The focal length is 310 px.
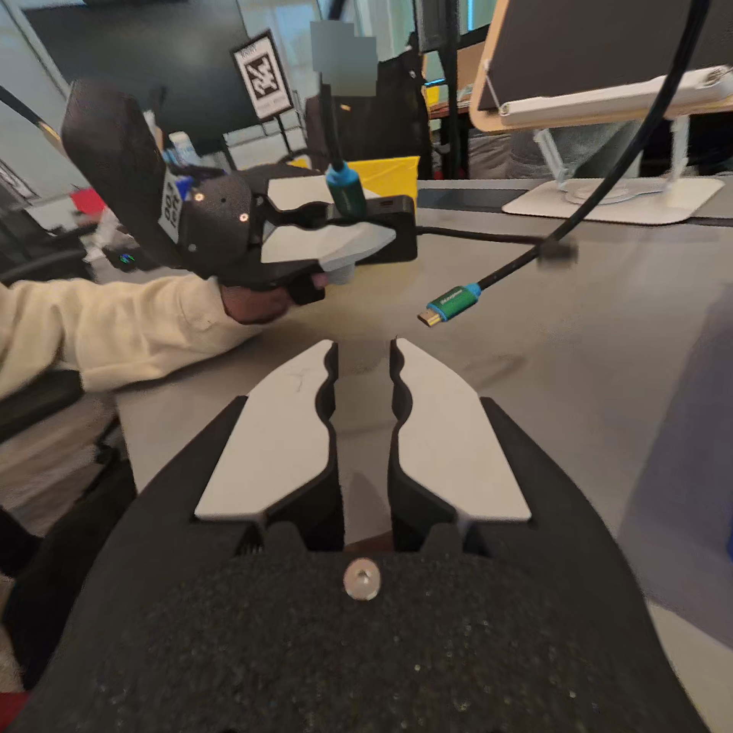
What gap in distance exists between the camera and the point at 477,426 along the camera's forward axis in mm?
84

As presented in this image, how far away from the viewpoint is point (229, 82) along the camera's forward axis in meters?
3.057

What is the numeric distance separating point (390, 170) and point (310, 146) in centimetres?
294.8

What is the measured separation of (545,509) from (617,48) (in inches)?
18.81

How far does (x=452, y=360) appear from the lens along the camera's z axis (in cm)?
26.3

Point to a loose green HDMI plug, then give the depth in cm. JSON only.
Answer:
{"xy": [456, 301], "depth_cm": 18.1}

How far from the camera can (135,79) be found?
2706 millimetres

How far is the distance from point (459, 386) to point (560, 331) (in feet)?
0.703

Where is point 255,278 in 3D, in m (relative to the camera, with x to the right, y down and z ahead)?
(-0.074, -0.059, 0.207)

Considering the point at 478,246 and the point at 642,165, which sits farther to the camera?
the point at 642,165

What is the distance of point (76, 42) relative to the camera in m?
2.460

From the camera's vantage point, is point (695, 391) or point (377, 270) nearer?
point (695, 391)

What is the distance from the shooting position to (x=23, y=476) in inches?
49.99

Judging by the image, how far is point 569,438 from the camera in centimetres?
18.9

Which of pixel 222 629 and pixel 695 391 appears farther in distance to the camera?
pixel 695 391

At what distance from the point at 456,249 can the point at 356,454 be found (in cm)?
33.7

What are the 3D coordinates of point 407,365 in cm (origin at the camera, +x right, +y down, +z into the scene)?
(1.4, 0.0, 10.7)

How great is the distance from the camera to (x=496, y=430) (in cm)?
8.2

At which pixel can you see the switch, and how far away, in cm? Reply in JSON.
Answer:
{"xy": [403, 235], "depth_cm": 21.3}
